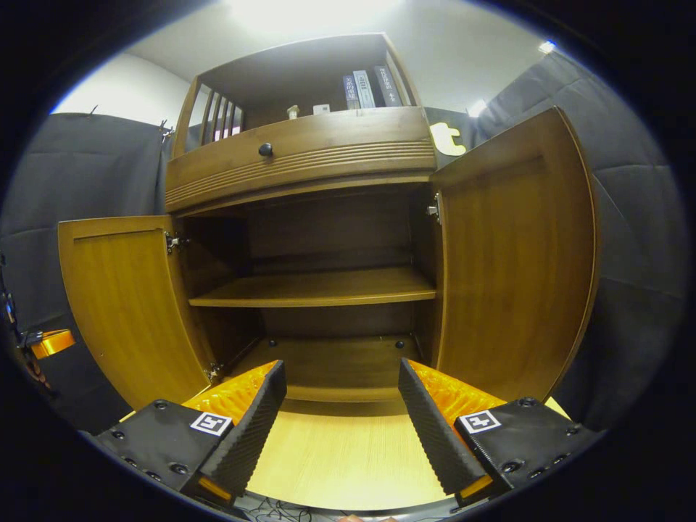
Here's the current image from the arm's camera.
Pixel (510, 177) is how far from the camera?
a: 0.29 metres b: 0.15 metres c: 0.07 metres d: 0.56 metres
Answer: b: 0.15 metres
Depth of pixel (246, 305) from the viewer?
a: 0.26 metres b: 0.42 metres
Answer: b: 0.42 metres
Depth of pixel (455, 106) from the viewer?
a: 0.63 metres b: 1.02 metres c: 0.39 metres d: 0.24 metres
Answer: b: 1.02 metres
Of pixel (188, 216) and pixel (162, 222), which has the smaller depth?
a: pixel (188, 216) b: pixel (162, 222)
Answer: b: pixel (162, 222)
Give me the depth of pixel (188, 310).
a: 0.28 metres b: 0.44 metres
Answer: b: 0.44 metres
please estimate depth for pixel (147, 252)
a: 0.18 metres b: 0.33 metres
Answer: b: 0.33 metres
